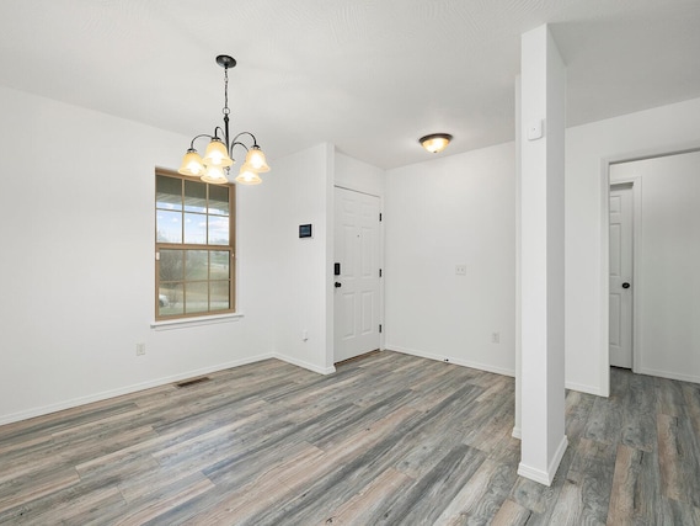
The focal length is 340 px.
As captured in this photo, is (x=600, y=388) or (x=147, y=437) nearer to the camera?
(x=147, y=437)

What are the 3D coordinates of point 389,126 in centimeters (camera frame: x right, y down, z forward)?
(38, -134, 333)

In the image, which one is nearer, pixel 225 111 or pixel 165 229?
pixel 225 111

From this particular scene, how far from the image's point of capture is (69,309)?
2.79 meters

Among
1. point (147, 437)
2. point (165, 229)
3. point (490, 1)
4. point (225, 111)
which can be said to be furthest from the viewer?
point (165, 229)

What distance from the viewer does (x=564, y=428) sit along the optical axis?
2.36 metres

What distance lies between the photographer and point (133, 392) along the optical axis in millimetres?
3132

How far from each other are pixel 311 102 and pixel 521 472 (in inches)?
118

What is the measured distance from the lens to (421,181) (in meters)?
4.51

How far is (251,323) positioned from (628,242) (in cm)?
449

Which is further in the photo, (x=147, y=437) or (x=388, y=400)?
(x=388, y=400)

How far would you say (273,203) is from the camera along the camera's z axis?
4373 mm

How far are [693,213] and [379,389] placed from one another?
3661 mm

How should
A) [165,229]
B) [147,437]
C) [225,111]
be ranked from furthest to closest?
[165,229], [225,111], [147,437]

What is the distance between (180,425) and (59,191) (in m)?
2.19

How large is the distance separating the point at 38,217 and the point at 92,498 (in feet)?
7.21

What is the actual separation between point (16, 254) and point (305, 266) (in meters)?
2.55

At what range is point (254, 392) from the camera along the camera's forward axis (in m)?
3.20

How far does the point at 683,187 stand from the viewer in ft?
11.9

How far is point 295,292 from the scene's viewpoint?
4.12m

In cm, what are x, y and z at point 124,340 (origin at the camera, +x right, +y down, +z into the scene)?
(-213, 73, 310)

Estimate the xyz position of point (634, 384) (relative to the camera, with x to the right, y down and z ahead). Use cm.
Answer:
(283, 122, 349)

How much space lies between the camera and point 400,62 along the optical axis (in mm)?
2293
